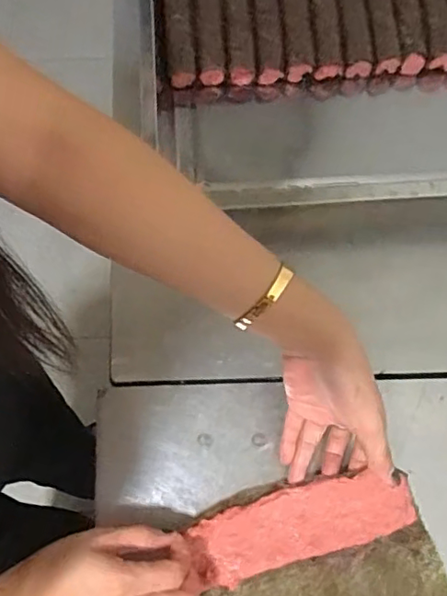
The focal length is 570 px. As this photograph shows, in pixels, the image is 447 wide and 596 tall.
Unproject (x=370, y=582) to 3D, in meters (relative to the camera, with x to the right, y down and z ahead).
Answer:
(0.116, 0.227, 0.447)

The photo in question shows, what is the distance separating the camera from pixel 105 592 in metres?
0.362

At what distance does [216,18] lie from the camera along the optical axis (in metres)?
0.607

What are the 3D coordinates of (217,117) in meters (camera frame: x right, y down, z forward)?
(-0.009, -0.189, 0.632)

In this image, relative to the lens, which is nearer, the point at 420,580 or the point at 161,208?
the point at 161,208

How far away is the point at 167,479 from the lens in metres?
0.467

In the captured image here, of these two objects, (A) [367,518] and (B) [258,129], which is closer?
(A) [367,518]

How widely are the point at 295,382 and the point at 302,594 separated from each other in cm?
17.9

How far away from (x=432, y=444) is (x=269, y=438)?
0.139m

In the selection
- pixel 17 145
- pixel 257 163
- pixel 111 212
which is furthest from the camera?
pixel 257 163

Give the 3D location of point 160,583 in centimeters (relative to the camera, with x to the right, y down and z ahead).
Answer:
(-4.3, 19.5, 37.2)

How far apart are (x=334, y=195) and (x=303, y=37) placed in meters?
0.198

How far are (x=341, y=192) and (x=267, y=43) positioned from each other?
0.630 feet

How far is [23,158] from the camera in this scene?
29.6 cm

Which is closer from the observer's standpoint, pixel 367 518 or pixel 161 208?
pixel 161 208

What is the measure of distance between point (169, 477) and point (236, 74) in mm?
397

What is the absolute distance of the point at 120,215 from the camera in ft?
1.080

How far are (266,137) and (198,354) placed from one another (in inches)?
10.57

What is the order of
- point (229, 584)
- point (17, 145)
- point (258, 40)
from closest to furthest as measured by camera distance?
1. point (17, 145)
2. point (229, 584)
3. point (258, 40)

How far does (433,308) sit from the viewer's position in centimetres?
53.4

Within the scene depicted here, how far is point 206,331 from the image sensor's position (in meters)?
0.518

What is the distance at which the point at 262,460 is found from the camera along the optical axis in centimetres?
47.6

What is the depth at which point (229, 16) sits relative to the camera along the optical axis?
1.994ft
